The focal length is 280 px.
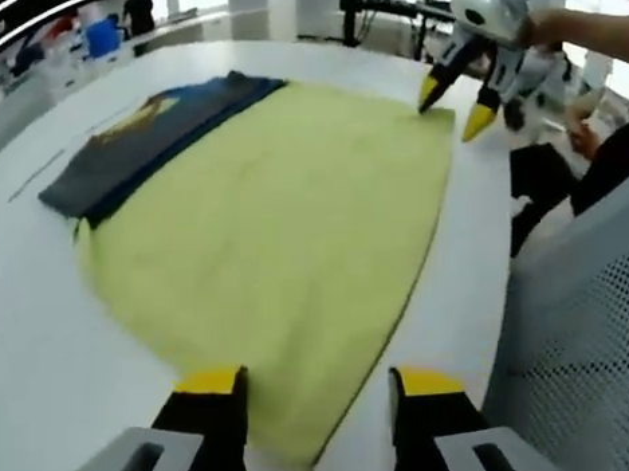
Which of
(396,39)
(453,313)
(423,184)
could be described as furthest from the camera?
(396,39)

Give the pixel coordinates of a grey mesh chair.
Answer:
(628,337)

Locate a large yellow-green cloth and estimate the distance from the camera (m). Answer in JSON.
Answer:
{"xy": [276, 215], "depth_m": 0.195}

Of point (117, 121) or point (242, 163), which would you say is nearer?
point (242, 163)

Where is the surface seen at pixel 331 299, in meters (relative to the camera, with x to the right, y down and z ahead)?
(0.009, 0.035, 0.150)

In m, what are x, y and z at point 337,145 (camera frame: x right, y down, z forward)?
(0.021, -0.084, 0.256)

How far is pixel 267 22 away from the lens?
3.032 m

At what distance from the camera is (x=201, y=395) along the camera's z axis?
0.082 m

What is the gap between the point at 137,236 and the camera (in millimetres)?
186

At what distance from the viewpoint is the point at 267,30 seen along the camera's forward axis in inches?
123.06

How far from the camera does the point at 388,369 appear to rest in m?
0.125

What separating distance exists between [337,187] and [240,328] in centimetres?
12.6

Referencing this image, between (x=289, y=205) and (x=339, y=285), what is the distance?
7.4 cm

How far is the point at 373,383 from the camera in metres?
0.121

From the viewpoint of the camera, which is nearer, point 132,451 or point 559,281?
point 132,451

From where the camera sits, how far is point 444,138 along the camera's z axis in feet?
0.899

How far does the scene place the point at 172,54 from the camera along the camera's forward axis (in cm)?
66.7

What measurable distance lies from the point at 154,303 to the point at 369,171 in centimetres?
18.8

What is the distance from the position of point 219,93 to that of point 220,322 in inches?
12.96
